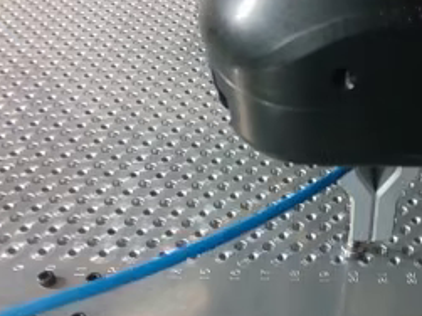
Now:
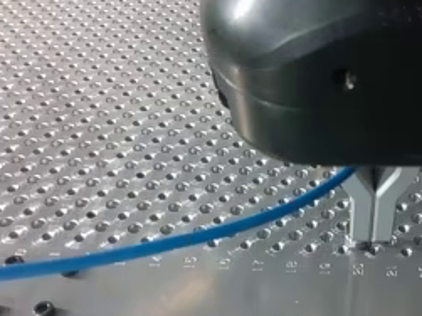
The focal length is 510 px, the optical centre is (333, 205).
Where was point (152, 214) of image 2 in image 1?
[167, 229]
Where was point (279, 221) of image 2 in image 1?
[282, 233]
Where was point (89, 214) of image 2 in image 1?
[110, 231]
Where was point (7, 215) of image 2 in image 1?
[34, 233]
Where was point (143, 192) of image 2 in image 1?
[157, 209]
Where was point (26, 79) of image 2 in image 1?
[36, 100]
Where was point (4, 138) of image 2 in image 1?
[22, 159]
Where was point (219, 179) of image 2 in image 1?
[225, 195]
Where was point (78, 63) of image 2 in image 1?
[84, 83]
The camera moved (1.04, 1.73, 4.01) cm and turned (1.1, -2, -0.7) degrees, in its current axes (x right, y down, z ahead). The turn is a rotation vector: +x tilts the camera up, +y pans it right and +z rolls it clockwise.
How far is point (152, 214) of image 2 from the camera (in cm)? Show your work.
In image 1: (167, 229)
Lens distortion: small
With the camera's turn undone = (167, 229) rotated by (-1.1, 2, 0.7) degrees = (186, 237)
Disparity in x = 186 − 152 = 34 px
Pixels from centre = 186 − 333 = -147 px
Depth = (focal length × move right − pixels from centre × move ahead) ÷ disparity = (510 × 1.04 − (-147) × 4.01) ÷ 34 = (530.4 − (-589.47)) ÷ 34 = 1119.87 ÷ 34 = 32.9 cm
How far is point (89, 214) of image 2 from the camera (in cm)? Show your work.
In image 1: (110, 231)
Lens distortion: small
With the camera's turn undone = (110, 231) rotated by (-1.1, 2, 0.7) degrees = (130, 238)
Disparity in x = 130 − 89 = 41 px
Pixels from centre = 130 − 333 = -203 px
Depth = (focal length × move right − pixels from centre × move ahead) ÷ disparity = (510 × 1.04 − (-203) × 4.01) ÷ 41 = (530.4 − (-814.03)) ÷ 41 = 1344.43 ÷ 41 = 32.8 cm
